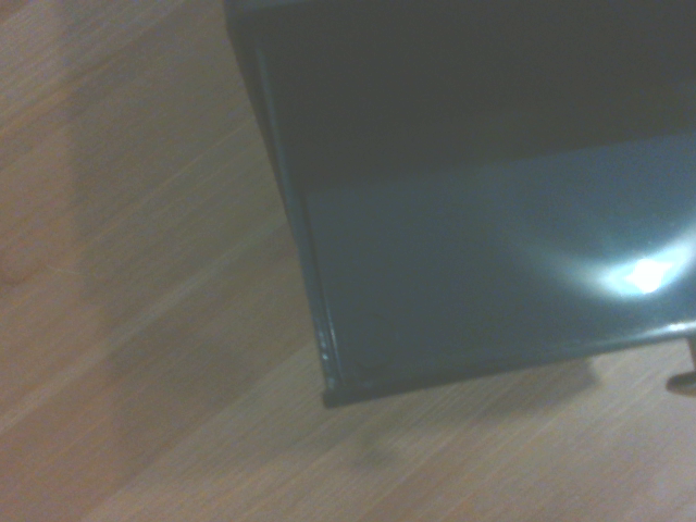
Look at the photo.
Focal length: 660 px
measured depth of the surface at x=149, y=275 (centimeters): 27.6
the surface at x=660, y=371 z distance from camera (centimeters): 26.9
camera range to the surface at x=211, y=166 (centimeters): 28.6
the surface at x=288, y=505 camera range (centimeters): 25.8
distance from the surface at x=288, y=505 to the surface at x=131, y=91 (centimeters): 18.8
distance from camera to the surface at x=256, y=268 (centimeters): 27.7
the surface at x=131, y=91 camera depth (centimeters): 29.2
depth to the surface at x=311, y=449 (centimeters): 26.2
